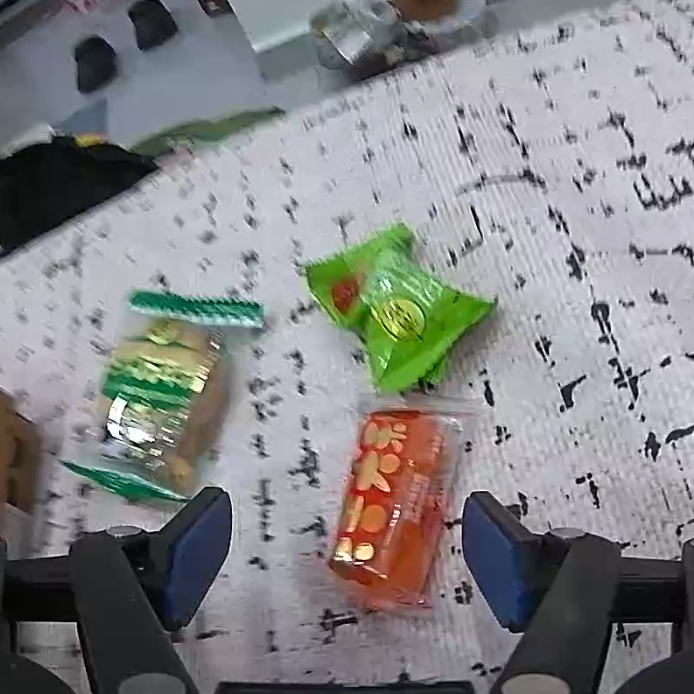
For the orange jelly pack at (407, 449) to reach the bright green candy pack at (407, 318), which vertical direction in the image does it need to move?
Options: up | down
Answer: up
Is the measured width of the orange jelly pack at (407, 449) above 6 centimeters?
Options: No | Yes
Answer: No
